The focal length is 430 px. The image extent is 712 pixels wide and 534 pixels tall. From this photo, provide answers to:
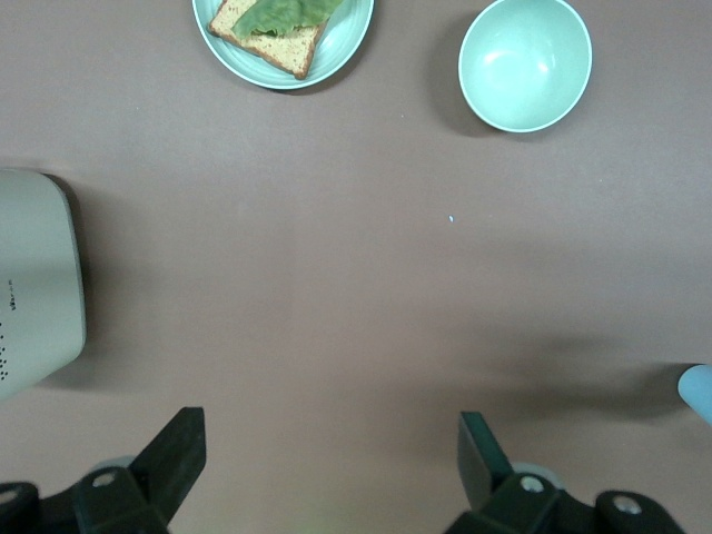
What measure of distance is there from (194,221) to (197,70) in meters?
0.18

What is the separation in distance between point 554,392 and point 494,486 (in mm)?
518

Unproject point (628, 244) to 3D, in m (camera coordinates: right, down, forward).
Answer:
(0.329, -0.034, 0.525)

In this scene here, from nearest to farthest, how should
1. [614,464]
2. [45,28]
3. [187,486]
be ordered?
[187,486] → [45,28] → [614,464]

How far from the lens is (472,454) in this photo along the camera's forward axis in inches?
5.15

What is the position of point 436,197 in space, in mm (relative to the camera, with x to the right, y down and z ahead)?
(94, -90, 523)

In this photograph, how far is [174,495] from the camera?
12.6 centimetres

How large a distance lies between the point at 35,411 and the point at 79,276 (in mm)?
228

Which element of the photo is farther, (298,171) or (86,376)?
(86,376)

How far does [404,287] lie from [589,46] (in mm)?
325

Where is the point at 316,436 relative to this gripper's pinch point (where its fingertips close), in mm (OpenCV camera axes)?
(-49, 167, 433)

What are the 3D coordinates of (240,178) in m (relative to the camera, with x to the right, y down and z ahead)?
(-0.145, -0.114, 0.528)

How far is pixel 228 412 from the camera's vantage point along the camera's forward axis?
59.5 cm

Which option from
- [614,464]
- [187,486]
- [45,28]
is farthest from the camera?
[614,464]

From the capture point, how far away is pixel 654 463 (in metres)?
0.58

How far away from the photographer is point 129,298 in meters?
0.57

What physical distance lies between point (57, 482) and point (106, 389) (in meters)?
0.17

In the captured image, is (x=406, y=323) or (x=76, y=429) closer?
(x=406, y=323)

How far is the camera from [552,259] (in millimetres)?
533

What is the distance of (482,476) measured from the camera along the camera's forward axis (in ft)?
0.39

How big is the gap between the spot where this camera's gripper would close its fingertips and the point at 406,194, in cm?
39.8

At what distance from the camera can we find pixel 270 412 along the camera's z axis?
0.59 metres

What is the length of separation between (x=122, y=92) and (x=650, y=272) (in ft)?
2.23

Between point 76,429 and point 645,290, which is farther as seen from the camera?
point 76,429

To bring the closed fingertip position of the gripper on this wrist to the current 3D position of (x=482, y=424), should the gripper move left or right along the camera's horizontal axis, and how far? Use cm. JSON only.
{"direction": "right", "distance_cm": 5.0}

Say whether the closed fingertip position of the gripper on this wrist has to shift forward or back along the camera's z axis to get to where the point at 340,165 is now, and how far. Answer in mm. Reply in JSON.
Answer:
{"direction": "forward", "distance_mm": 356}

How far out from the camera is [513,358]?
22.10 inches
